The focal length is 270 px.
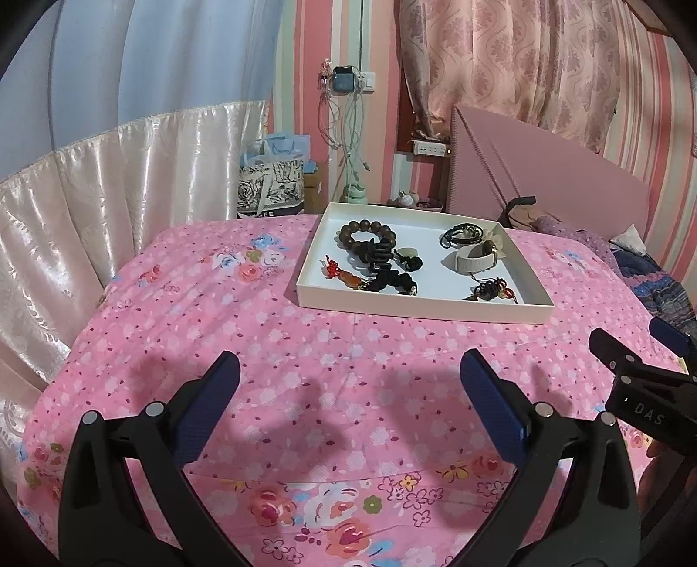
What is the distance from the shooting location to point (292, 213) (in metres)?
0.80

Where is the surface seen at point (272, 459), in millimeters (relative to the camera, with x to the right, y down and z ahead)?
(-59, 141, 169)

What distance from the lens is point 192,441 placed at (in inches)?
2.43

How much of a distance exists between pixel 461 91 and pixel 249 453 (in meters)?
1.32

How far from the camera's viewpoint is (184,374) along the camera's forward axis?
214mm

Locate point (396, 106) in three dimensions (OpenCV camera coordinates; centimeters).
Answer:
(20.8, -72.6, 96.5)

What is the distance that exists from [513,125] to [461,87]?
304 millimetres

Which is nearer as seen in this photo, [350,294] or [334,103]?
[350,294]

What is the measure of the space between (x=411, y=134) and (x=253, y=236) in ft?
3.07

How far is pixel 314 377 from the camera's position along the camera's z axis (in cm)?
23.7

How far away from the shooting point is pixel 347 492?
151 mm

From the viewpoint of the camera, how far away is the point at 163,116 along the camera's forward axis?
1.106 feet

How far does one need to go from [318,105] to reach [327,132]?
5.10 inches

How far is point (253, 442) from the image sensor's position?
17.8 centimetres

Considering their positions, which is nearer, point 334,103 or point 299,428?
point 299,428

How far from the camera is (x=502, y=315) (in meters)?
0.29
